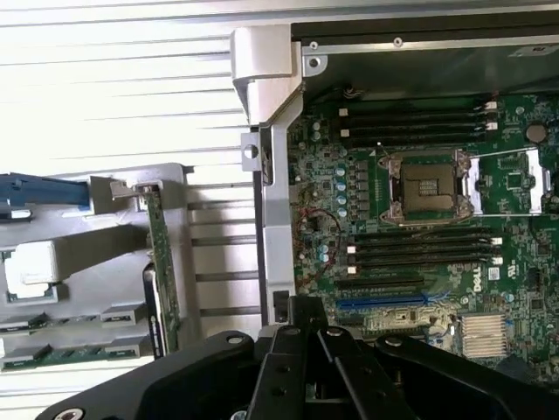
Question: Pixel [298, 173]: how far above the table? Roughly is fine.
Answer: It's 2 cm up.

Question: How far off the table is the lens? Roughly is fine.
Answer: It's 38 cm up.

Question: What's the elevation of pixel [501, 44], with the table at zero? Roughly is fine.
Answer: Its height is 16 cm.

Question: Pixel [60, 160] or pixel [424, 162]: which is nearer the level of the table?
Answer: Pixel [60, 160] is lower.

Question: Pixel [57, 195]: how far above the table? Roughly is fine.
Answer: It's 9 cm up.

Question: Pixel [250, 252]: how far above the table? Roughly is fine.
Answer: It's 0 cm up.

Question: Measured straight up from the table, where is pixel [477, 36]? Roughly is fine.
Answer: It's 17 cm up.

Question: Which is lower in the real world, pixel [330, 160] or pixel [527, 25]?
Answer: Pixel [330, 160] is lower.

